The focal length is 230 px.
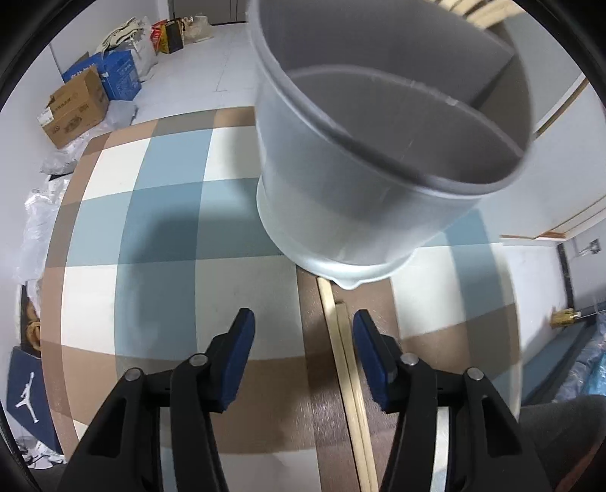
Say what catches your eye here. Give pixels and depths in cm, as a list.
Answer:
- grey utensil holder (379, 170): 4.7 cm
- worktop (159, 227): 12.8 cm

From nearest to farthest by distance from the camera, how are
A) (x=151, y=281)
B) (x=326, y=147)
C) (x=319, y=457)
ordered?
1. (x=326, y=147)
2. (x=319, y=457)
3. (x=151, y=281)

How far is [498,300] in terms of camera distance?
14.0 cm

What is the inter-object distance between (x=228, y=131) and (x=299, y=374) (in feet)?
0.59

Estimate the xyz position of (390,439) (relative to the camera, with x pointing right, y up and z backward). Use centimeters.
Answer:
(5.3, -10.9, -10.1)

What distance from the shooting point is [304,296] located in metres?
0.13

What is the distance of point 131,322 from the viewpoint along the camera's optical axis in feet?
0.35

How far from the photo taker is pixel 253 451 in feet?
0.30

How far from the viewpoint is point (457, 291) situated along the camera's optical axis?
0.456 feet

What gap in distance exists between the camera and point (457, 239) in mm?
153

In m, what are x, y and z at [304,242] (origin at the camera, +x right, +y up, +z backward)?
(0.001, 0.007, -0.109)

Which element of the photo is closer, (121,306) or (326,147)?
(326,147)

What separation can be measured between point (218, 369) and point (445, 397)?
0.270 ft

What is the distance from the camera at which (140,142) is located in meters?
0.15

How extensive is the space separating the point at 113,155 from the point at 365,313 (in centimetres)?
23.1

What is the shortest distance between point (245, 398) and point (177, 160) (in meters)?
0.17

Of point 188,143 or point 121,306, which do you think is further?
point 188,143

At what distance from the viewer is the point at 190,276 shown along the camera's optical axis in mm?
121
